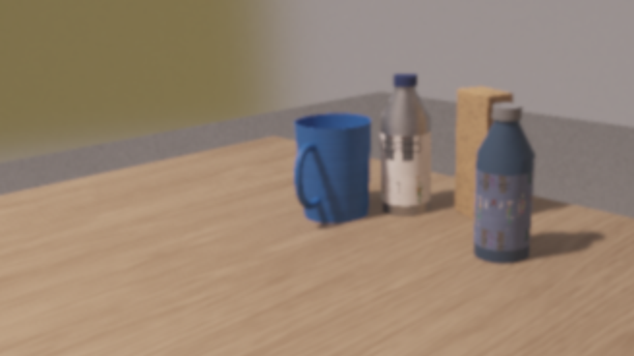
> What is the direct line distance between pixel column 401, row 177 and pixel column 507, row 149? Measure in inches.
7.7 inches
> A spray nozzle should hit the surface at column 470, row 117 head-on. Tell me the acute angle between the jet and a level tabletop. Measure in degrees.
0 deg
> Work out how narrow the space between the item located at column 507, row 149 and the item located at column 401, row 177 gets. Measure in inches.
4.8 inches
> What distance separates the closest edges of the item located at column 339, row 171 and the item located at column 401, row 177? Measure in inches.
0.4 inches
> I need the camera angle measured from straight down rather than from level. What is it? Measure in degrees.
74 deg
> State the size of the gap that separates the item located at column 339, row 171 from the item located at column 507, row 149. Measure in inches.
6.3 inches
